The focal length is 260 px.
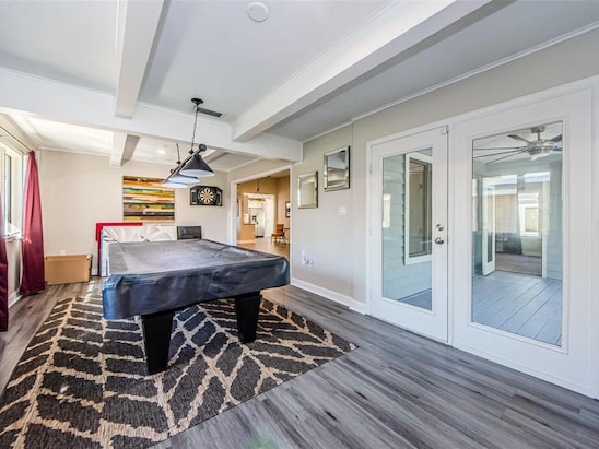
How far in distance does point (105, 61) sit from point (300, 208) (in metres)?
3.03

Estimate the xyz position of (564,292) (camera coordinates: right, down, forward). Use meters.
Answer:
(1.88, 0.48, 1.94)

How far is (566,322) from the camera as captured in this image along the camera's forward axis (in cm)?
191

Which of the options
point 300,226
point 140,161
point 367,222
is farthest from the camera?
point 140,161

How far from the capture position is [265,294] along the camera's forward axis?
154 inches

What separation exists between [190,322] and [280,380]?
1419 mm

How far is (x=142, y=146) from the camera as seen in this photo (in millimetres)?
4464

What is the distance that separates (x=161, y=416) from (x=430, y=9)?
2.76 meters

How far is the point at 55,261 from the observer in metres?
4.12

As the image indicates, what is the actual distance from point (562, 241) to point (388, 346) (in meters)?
1.54

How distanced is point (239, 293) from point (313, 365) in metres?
0.82

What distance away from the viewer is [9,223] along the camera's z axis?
11.2 feet

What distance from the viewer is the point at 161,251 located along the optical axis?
3135mm

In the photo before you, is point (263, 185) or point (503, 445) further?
point (263, 185)

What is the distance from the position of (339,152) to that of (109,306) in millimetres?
3123

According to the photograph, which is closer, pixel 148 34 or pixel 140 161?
pixel 148 34

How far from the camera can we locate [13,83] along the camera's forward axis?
2.17 meters

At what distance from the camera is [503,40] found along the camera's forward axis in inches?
76.0

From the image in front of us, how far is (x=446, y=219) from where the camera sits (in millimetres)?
2540

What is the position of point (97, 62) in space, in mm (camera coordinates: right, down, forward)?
(-1690, -1350, 2057)

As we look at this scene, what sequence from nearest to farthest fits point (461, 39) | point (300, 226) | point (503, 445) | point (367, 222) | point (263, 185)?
1. point (503, 445)
2. point (461, 39)
3. point (367, 222)
4. point (300, 226)
5. point (263, 185)

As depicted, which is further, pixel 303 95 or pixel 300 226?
pixel 300 226

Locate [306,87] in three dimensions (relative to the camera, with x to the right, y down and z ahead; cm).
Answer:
(5, -120, 226)
